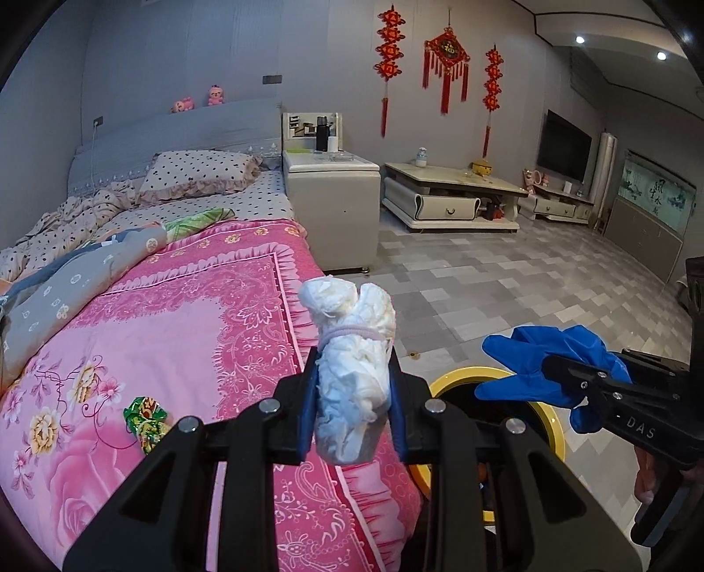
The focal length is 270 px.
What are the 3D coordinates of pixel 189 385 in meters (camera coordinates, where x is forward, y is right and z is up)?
(0.315, -0.233, -0.142)

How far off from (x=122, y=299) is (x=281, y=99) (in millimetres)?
2041

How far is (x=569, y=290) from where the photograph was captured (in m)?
1.516

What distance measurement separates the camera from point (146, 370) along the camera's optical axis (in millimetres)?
327

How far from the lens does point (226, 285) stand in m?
0.510

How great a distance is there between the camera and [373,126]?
211.7cm

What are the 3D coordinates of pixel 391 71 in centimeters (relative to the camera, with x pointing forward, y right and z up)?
(184.3, 34.4, 191.7)

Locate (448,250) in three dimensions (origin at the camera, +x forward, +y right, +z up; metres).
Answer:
(1.864, 0.688, 0.254)

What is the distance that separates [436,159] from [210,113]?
2124 millimetres

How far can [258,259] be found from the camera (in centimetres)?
59.5

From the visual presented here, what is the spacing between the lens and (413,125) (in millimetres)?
2187

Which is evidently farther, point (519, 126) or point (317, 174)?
point (519, 126)

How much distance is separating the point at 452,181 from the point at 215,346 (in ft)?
6.551

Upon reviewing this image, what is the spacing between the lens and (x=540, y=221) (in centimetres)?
288.7

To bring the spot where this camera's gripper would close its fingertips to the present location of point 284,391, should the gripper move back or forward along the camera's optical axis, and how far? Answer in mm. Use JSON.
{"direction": "back", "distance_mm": 44}

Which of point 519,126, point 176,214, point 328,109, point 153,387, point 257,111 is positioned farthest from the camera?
point 519,126

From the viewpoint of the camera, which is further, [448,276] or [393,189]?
[393,189]

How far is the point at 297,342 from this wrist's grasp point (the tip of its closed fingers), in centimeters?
28.3

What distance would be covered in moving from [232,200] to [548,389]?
4.545 ft

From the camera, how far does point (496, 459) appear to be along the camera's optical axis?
2.42 inches

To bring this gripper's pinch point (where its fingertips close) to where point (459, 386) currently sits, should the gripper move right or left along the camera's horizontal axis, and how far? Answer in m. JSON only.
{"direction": "right", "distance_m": 0.178}

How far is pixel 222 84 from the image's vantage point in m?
1.549

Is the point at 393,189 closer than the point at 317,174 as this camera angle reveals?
No

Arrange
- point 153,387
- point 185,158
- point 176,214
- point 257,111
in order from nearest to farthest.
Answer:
point 153,387
point 176,214
point 185,158
point 257,111

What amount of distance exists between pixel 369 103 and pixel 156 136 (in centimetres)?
180.7

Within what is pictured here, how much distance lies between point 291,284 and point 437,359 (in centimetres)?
74.8

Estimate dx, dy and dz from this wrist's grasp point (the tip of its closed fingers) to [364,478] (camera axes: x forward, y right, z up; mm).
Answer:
(96, 12, -164)
